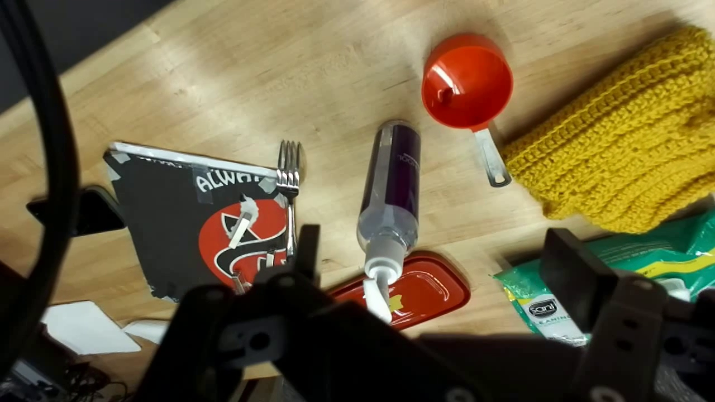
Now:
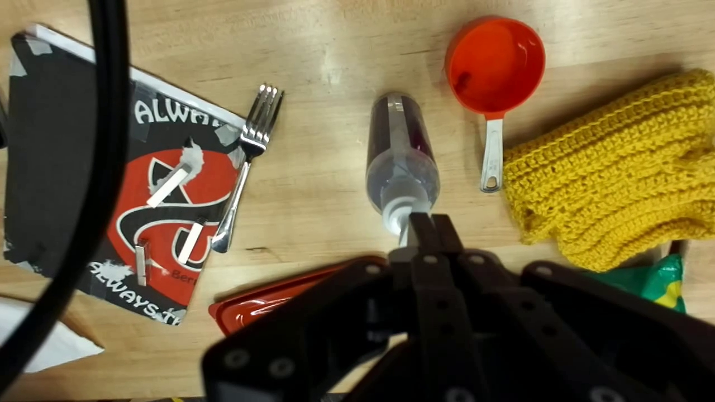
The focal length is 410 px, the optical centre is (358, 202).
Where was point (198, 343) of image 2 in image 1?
hidden
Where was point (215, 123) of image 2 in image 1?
[256, 178]
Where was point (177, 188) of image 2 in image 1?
[247, 231]
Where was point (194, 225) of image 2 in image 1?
[268, 254]
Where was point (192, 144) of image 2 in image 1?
[245, 198]
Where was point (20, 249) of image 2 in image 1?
[160, 289]
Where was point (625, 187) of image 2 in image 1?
[636, 159]
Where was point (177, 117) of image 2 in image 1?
[228, 181]
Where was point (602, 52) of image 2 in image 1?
[580, 34]
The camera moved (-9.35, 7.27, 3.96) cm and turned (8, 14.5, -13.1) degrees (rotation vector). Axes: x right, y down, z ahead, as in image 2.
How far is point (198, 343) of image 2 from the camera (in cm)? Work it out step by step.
Same point in image 1: hidden, so can't triangulate
Depth ≈ 55.5 cm
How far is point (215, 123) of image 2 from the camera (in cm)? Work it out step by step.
Same point in image 1: (256, 178)
Lens distortion: small
Corrected for the turn = (256, 178) rotated by (-8, -14.5, 13.1) degrees = (139, 198)
Parallax in x = 139 - 215 = -76 px
Pixels from centre = 139 - 358 = -219 px
Depth = (focal length * move right - pixels from centre * move ahead) / parallax = (410 * (-9.35) - (-219) * 3.96) / (-76) = (-3833.5 - (-867.24)) / (-76) = -2966.26 / (-76) = 39.0 cm
